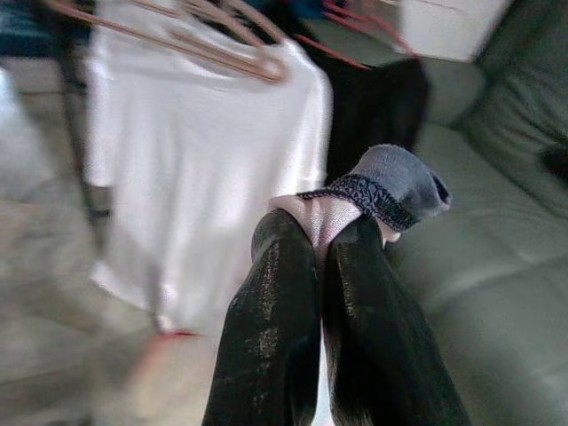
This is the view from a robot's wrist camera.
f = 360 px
Q: i need the depth for the spot at <372, 215>
A: about 3.3 inches
Q: If I drew a straight line from the spot at <34, 279> to the pink garment near <324, 217>, how long would it be? Not visible? Then just say "unknown".
A: about 40.2 inches
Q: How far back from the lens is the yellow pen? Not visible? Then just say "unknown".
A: unknown
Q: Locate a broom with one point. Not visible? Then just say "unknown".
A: unknown
